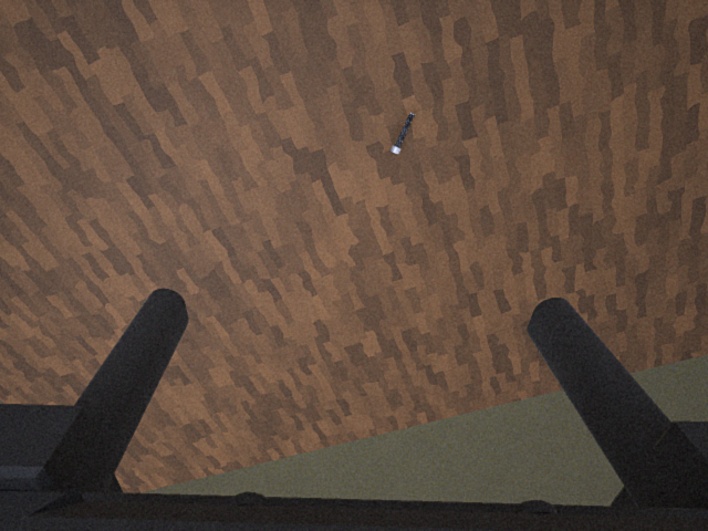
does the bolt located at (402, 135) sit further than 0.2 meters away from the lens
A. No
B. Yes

B

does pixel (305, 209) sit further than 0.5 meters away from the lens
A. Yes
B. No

B

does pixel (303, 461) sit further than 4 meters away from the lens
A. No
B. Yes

A

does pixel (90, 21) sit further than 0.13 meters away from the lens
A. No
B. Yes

B

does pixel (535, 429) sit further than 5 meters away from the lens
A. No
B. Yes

A

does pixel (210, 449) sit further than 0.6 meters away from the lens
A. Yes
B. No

B

